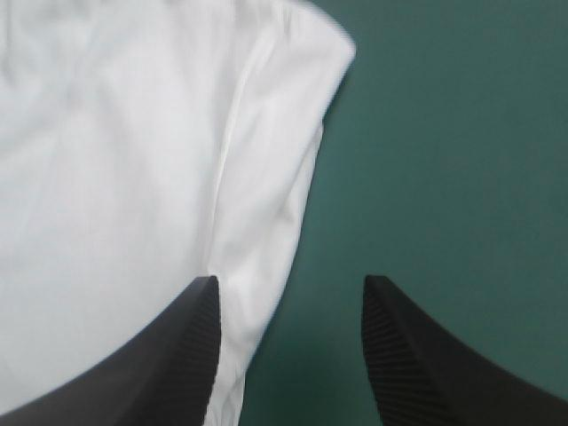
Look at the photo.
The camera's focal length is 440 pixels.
<question>Depth of the spot at (16, 261) from the viewer?
A. 10.3 inches
B. 26.7 inches
C. 16.6 inches
D. 42.9 inches</question>
<answer>A</answer>
<question>What's the depth to the spot at (197, 361)?
A. 3.8 inches
B. 6.6 inches</question>
<answer>A</answer>
<question>Could you estimate how far the spot at (19, 220) is from the camera?
A. 15.3 inches
B. 22.2 inches
C. 7.3 inches
D. 10.6 inches</question>
<answer>D</answer>
<question>Estimate the distance that separates the spot at (99, 313) and the spot at (521, 70).
A. 12.2 inches
B. 20.8 inches</question>
<answer>A</answer>
<question>Is the spot at (521, 70) nearer the camera than the spot at (99, 313), or is it the reverse?
A. the spot at (99, 313)
B. the spot at (521, 70)</question>
<answer>A</answer>
<question>Estimate how far from the lens the spot at (259, 155) is.
A. 5.1 inches
B. 10.4 inches</question>
<answer>B</answer>
